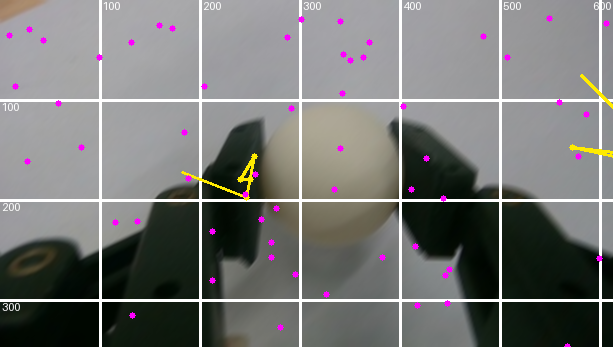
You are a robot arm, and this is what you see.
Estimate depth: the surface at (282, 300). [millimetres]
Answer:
113
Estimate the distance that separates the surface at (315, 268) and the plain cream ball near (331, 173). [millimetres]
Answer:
44
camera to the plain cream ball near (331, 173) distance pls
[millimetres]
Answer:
92
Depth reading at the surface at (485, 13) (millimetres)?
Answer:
169
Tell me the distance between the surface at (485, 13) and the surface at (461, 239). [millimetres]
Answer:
145
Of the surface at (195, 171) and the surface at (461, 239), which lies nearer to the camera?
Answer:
surface at (461, 239)
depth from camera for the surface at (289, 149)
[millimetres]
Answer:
96
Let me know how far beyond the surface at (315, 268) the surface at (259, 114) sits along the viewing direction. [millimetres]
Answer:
22
